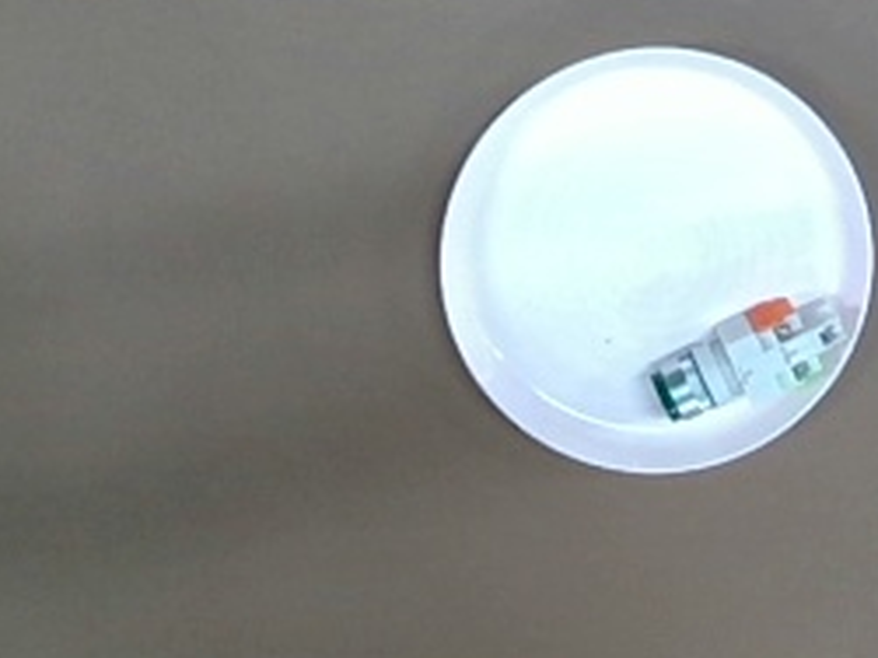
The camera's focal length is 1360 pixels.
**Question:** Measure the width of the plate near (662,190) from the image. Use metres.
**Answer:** Just about 0.184 metres.

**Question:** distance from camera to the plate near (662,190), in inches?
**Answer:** Somewhere near 23.0 inches.

